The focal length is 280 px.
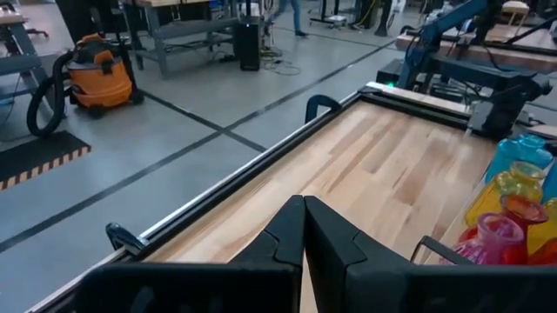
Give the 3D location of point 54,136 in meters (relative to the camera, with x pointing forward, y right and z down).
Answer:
(2.255, -1.828, -0.177)

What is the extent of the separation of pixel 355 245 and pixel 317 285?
24mm

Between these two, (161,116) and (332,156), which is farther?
(161,116)

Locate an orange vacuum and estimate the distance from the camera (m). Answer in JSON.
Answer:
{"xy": [103, 64], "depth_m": 2.451}

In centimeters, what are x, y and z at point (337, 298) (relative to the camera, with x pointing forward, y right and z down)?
(6.5, 1.3, 3.3)

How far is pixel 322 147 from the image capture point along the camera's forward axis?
0.664 m

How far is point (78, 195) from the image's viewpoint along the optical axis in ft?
5.675

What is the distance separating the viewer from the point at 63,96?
7.529 ft

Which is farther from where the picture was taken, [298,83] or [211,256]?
[298,83]

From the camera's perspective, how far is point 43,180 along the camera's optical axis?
1832 millimetres

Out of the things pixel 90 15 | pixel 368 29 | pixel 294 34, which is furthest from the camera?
pixel 368 29

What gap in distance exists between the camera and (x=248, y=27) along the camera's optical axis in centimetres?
342.1

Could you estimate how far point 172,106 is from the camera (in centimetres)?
277.0

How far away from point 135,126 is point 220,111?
0.759 m

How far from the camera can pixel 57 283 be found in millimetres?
1268

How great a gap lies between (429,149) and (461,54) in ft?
4.115

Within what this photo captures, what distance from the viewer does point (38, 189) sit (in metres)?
1.761

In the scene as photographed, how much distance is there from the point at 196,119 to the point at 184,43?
1.841m
